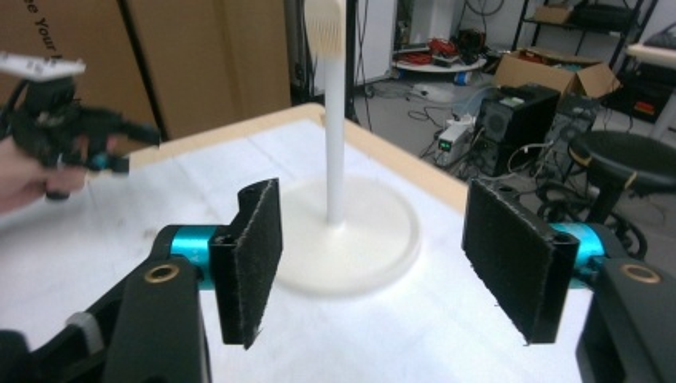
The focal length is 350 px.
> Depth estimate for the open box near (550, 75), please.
216cm.
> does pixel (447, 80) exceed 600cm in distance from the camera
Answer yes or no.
No.
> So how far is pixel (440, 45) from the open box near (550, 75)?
94cm.
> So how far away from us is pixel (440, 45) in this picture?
280cm.
